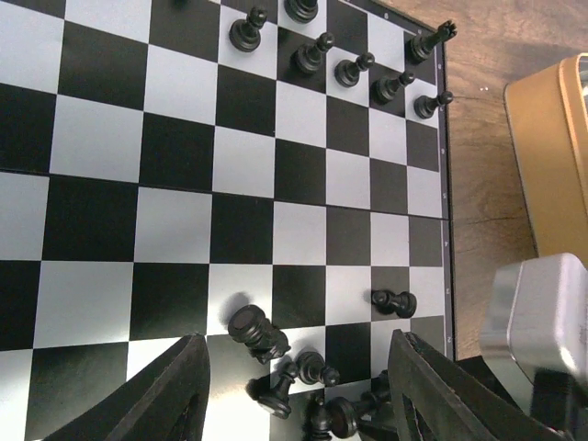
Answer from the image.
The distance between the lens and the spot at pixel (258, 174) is 17.9 cm.
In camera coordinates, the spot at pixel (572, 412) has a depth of 8.9 cm.
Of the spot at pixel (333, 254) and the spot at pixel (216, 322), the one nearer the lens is the spot at pixel (216, 322).
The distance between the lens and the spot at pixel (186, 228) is 15.9 cm.
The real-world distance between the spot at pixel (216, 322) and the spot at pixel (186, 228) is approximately 4.4 cm.
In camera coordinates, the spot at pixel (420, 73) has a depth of 24.8 cm.
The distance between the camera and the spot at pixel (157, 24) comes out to 16.1 cm.
